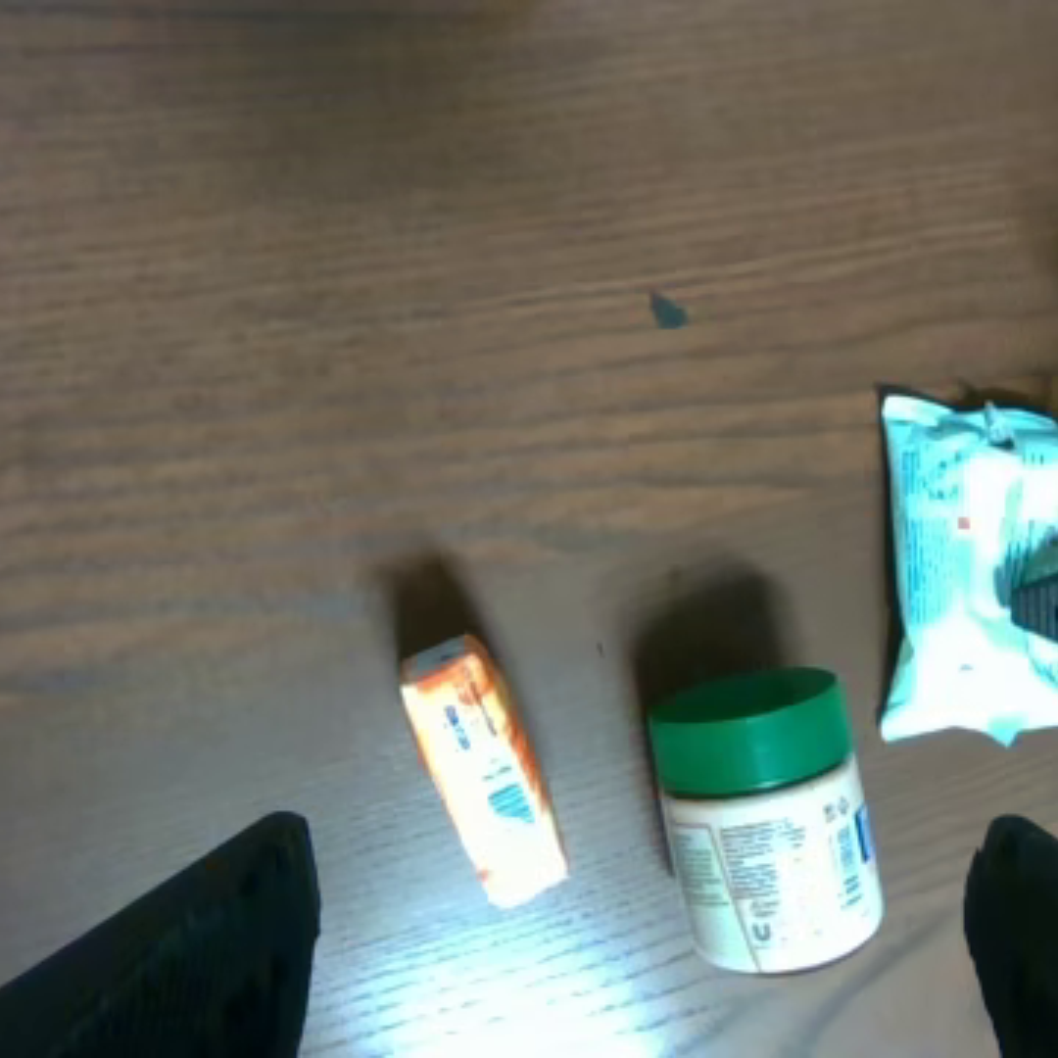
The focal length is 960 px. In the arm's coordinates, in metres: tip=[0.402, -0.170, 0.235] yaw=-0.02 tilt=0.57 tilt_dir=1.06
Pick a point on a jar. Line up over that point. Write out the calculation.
Jar: pixel (750, 736)
Spot straight below the gripper: (441, 667)
Gap right in the image ~ 0.092 m
Gap up in the image ~ -0.021 m
Image right, in the arm's axes = (cos(yaw), sin(yaw)) = (cos(-0.02), sin(-0.02)) = (1.000, -0.020)
Image up, in the arm's axes = (-sin(yaw), cos(yaw)) = (0.020, 1.000)
Move = gap right * image right + gap up * image up = 0.092 * (1.000, -0.020) + (-0.021) * (0.020, 1.000) = (0.092, -0.023) m
Target = tip + move = (0.402, -0.170) + (0.092, -0.023) = (0.494, -0.193) m
Length of the move = sqrt(0.092**2 + (-0.023)**2) = 0.095 m
Lined up already (within 0.02 m)? 0.095 >= 0.02, so no
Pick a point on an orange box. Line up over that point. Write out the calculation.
Orange box: pixel (474, 750)
Spot straight below the gripper: (441, 667)
Gap right in the image ~ 0.009 m
Gap up in the image ~ -0.024 m
Image right, in the arm's axes = (cos(yaw), sin(yaw)) = (cos(-0.02), sin(-0.02)) = (1.000, -0.020)
Image up, in the arm's axes = (-sin(yaw), cos(yaw)) = (0.020, 1.000)
Move = gap right * image right + gap up * image up = 0.009 * (1.000, -0.020) + (-0.024) * (0.020, 1.000) = (0.009, -0.024) m
Target = tip + move = (0.402, -0.170) + (0.009, -0.024) = (0.411, -0.194) m
Length of the move = sqrt(0.009**2 + (-0.024)**2) = 0.026 m
Lined up already (within 0.02 m)? 0.026 >= 0.02, so no
